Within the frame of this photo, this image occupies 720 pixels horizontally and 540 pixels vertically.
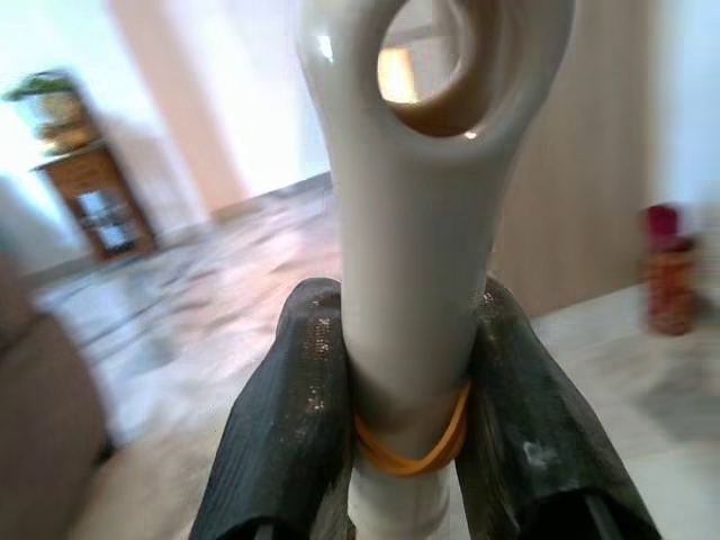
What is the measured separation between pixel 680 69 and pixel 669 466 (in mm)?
783

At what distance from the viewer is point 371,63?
0.226ft

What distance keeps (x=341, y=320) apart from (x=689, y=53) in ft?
3.746

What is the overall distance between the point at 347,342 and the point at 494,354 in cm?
2.2

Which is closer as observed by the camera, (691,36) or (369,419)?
(369,419)

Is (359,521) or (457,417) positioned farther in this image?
(359,521)

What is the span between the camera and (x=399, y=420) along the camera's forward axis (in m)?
0.068

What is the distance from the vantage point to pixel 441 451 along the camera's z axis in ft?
0.222

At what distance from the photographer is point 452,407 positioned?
6.8 centimetres

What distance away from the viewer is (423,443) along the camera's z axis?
0.226 ft

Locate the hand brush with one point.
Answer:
(422,225)

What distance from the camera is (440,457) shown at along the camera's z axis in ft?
0.222

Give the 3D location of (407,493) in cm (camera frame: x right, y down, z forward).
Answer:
(0.8, 3.8, 7.8)

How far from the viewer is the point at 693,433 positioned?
885mm

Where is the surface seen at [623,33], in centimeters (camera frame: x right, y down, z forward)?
(53.6, -48.4, 94.1)

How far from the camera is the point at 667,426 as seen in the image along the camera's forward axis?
0.906 m

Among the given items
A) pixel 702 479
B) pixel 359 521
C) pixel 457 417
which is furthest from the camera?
pixel 702 479

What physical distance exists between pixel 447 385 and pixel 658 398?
1.099m
